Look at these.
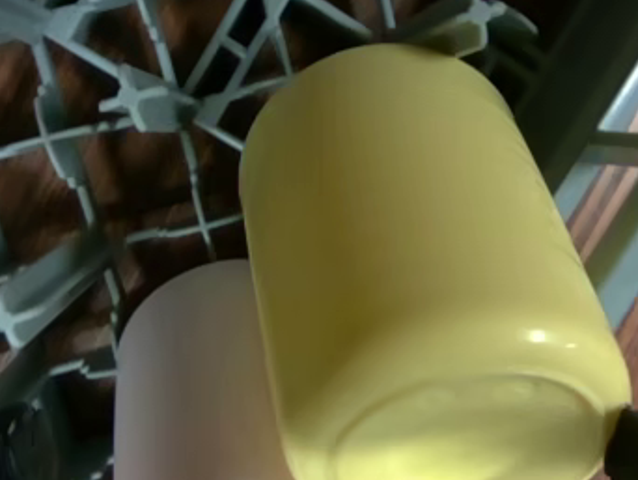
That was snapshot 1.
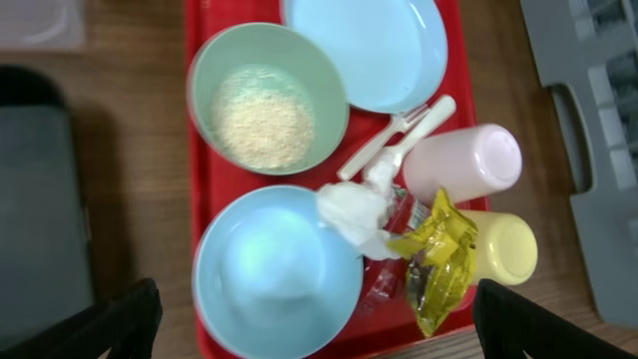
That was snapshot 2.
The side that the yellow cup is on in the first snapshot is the right.
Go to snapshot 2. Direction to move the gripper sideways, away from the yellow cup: left.
